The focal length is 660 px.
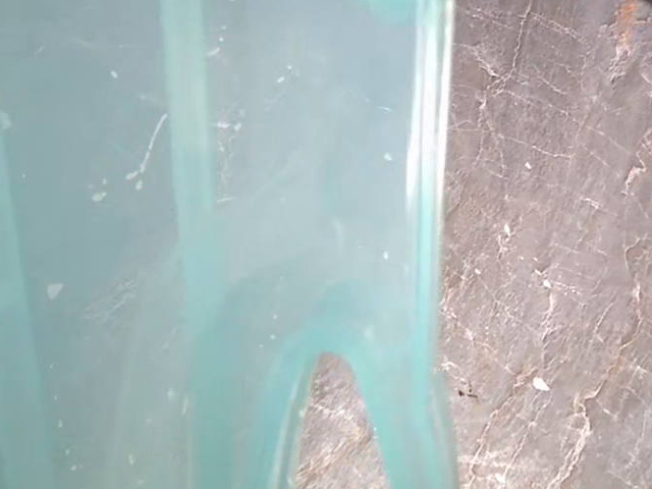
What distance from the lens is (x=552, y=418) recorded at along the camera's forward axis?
0.744ft

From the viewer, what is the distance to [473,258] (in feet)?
0.74

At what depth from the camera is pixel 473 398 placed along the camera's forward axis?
22.2 cm

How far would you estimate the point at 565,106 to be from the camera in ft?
0.79

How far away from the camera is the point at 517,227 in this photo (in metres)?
0.23

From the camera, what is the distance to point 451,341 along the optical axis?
8.73 inches

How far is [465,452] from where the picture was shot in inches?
8.67

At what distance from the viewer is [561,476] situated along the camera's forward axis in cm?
22.6
